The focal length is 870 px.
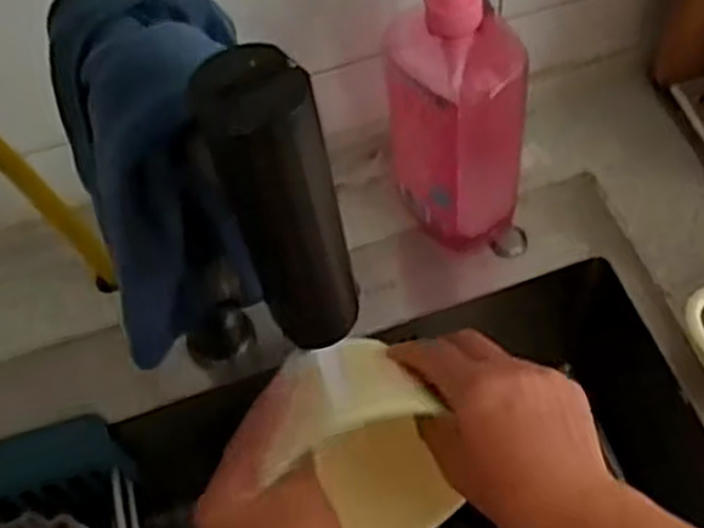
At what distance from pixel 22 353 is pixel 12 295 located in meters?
0.05

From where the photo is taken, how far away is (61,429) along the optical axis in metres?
0.66

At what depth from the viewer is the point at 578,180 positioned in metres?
0.72

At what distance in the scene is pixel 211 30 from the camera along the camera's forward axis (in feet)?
1.22

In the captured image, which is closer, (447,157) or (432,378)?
(432,378)

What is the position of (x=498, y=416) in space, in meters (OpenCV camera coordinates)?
(0.071, 0.073, 0.416)

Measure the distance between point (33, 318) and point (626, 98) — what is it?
51.0 cm

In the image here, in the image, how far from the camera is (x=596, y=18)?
71.3cm

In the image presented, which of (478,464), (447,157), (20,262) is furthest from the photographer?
(20,262)

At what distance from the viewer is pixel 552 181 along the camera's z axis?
0.72m

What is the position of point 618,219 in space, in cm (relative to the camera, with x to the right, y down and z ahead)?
(21.9, -3.7, 69.6)

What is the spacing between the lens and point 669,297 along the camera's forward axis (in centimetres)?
64.8

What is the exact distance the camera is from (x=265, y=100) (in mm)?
238

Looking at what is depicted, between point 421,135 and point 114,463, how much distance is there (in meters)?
0.32

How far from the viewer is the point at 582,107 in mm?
730

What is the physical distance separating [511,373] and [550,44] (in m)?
0.40

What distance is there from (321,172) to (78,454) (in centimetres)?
45.0

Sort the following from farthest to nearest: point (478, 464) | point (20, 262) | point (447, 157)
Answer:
1. point (20, 262)
2. point (447, 157)
3. point (478, 464)

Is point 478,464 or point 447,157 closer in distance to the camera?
point 478,464

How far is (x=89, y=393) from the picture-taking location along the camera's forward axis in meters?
0.65

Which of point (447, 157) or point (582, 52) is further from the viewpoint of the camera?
point (582, 52)

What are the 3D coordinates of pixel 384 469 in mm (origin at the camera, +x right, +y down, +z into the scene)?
(21, 127, 544)

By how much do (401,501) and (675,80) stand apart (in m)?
0.41
